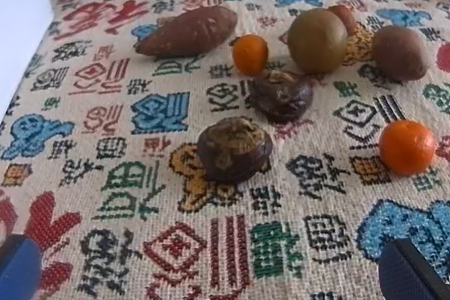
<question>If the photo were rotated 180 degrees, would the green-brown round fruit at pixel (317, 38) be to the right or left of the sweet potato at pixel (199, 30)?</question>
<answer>Left</answer>
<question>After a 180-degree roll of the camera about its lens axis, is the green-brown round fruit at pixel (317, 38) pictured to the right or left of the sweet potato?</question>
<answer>Left</answer>
